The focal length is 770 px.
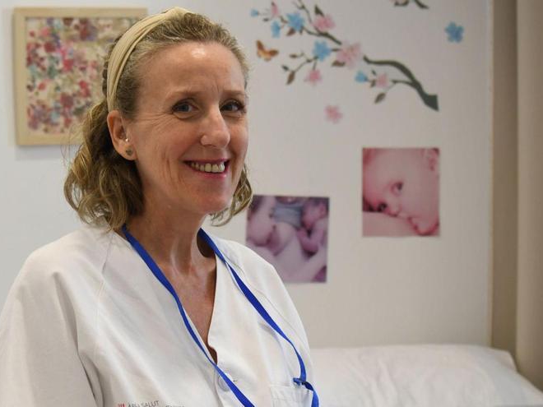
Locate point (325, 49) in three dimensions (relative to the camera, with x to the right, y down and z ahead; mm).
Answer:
(188, -538, 2678)

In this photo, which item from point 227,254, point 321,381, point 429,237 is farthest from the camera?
point 429,237

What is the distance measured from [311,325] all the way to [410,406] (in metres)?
0.56

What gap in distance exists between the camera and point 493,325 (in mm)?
2781

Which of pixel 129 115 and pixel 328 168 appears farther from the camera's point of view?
pixel 328 168

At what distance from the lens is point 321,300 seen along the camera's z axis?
2.73 m

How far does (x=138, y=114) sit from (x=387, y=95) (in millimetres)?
1529

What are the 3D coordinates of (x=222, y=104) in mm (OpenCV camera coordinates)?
(-88, -177, 1374)

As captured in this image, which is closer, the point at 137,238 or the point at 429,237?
the point at 137,238

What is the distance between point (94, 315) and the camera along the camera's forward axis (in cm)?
122

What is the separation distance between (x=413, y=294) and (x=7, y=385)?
6.14 ft

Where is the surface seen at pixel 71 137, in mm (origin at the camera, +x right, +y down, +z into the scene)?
(-399, -131, 1531)

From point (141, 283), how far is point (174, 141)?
0.25m

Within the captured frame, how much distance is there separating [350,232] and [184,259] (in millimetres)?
1335

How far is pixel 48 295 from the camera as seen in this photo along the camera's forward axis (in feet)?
3.91

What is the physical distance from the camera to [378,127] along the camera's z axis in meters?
2.72

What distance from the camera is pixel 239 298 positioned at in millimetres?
1505

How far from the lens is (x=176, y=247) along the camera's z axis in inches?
56.8

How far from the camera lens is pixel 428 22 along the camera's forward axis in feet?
8.95

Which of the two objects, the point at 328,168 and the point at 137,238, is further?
the point at 328,168

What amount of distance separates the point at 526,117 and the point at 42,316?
188 centimetres

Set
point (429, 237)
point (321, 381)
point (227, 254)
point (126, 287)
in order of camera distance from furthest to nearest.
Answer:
point (429, 237), point (321, 381), point (227, 254), point (126, 287)

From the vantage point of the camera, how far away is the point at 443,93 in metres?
2.75
